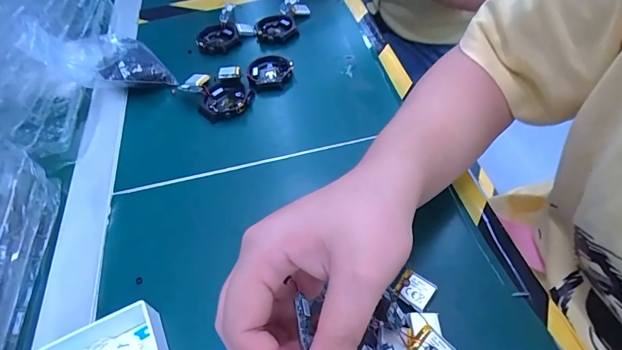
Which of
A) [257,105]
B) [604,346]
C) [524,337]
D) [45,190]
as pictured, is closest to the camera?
[524,337]

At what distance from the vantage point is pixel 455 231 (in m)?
0.266

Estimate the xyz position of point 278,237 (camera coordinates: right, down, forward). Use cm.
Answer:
(-1.5, 2.8, 16.7)

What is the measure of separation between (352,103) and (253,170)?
129 millimetres

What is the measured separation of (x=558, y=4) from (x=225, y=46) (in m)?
0.334

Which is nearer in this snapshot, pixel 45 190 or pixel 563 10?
pixel 563 10

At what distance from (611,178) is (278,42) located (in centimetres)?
35.2

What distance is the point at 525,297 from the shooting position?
243 mm

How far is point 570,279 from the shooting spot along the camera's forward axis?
0.948 ft

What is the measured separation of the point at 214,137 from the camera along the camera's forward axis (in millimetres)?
388

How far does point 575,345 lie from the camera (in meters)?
0.222

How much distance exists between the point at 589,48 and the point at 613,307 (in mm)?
165

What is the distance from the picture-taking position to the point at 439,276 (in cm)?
25.1

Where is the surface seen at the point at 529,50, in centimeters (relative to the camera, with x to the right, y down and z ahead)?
(15.3, -8.7, 25.9)

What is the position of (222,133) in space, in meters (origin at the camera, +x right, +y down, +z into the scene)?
(-0.092, -0.043, 0.384)

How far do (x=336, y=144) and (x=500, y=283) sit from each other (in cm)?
17.1

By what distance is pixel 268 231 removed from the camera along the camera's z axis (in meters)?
0.170

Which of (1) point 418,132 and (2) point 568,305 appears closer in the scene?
(1) point 418,132

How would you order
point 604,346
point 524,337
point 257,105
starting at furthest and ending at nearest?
point 257,105 → point 604,346 → point 524,337

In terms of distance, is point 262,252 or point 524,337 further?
point 524,337

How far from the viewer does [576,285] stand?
0.285 m

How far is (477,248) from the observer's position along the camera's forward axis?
0.858 feet

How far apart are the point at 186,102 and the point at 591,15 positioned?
34.5cm
